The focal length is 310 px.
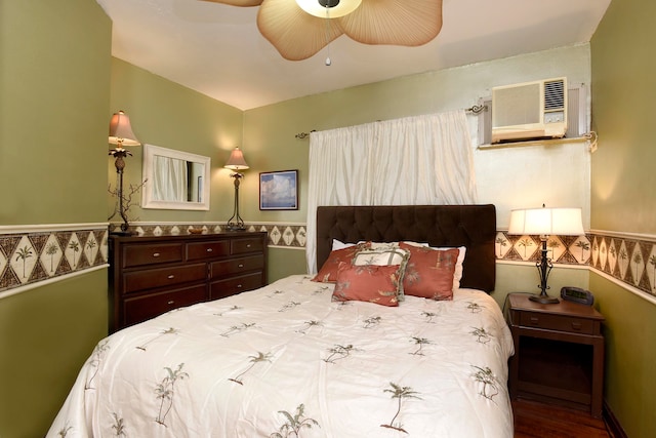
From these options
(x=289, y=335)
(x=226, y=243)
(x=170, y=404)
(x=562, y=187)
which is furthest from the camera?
(x=226, y=243)

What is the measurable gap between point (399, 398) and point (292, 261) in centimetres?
274

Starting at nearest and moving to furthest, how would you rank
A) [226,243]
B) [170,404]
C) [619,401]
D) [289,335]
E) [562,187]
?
[170,404] < [289,335] < [619,401] < [562,187] < [226,243]

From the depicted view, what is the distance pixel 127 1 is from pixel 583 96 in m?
3.25

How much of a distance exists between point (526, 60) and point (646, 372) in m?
2.27

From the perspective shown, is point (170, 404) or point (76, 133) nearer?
point (170, 404)

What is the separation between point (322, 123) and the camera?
337 centimetres

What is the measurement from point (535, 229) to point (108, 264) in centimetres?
297

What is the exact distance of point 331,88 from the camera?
3.27 meters

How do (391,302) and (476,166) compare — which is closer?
(391,302)

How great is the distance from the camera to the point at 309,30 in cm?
154

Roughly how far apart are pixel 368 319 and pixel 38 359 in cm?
175

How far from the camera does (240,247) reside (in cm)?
324

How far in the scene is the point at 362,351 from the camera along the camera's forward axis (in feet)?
4.06

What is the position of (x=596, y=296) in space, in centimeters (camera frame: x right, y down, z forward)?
(190, 55, 221)

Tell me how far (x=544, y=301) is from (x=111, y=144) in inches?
140

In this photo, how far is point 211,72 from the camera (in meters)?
2.91

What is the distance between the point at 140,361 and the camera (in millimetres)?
1215

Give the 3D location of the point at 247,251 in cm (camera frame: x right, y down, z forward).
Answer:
(-86, 35, 333)

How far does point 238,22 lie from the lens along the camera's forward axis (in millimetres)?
2158

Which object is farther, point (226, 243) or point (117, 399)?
point (226, 243)

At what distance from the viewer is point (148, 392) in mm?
1156

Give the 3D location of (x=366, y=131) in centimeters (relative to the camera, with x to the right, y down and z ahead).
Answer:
(38, -86, 307)
